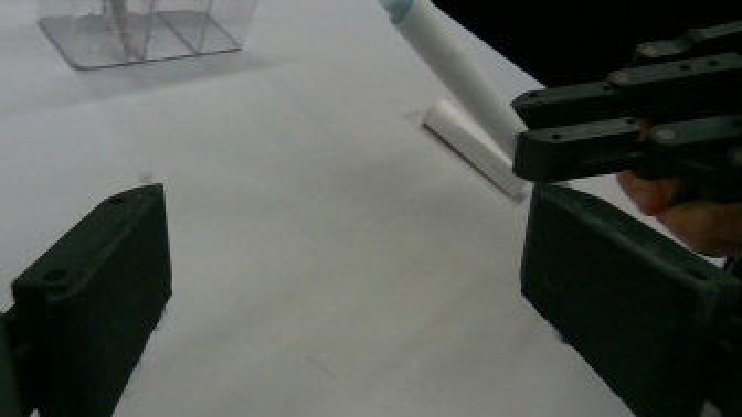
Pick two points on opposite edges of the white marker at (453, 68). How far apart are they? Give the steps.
True size ≈ 1.3 cm
Edge pixels: (442, 78), (472, 53)
Apparent size = √((472 − 442)² + (78 − 53)²) = 39 px
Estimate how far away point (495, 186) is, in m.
0.35
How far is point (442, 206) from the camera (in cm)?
31.0
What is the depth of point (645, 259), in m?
0.07
